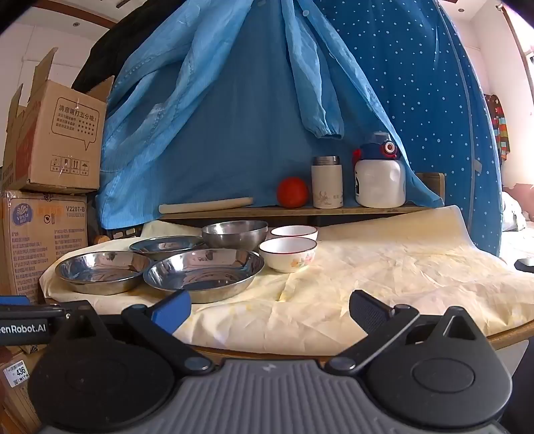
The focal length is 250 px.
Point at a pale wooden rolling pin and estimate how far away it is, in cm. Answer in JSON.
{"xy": [205, 205], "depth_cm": 56.9}
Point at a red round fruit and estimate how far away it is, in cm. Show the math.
Pixel: (293, 192)
Opposite edges: (276, 192), (309, 192)
Apparent size = 309 − 276 = 33 px
True size ≈ 7.1 cm
Depth = focal length × true size / apparent size = 250 × 7.1 / 33 = 53.8 cm
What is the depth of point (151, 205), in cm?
57.2
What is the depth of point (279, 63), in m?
0.47
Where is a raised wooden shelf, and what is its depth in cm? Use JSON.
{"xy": [300, 211], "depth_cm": 51.4}
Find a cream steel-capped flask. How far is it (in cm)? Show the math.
Pixel: (327, 183)
Opposite edges: (326, 156), (328, 208)
Apparent size = √((328 − 326)² + (208 − 156)²) = 52 px
True size ≈ 10.8 cm
Depth = focal length × true size / apparent size = 250 × 10.8 / 52 = 51.9 cm
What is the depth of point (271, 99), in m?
0.52
